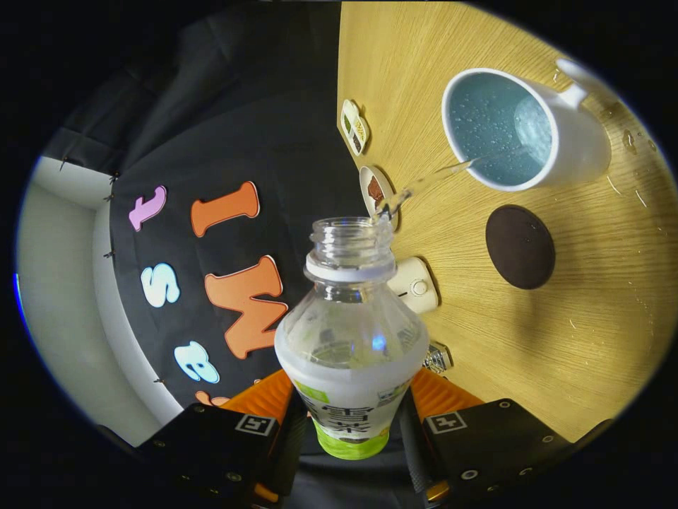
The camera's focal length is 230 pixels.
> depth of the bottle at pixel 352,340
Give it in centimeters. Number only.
7.5
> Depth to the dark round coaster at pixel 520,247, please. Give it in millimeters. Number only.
178
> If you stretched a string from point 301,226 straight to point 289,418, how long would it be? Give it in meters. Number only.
0.683
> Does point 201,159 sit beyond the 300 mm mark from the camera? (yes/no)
yes
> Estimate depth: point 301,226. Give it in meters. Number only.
0.727
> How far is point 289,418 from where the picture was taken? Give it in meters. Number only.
0.076
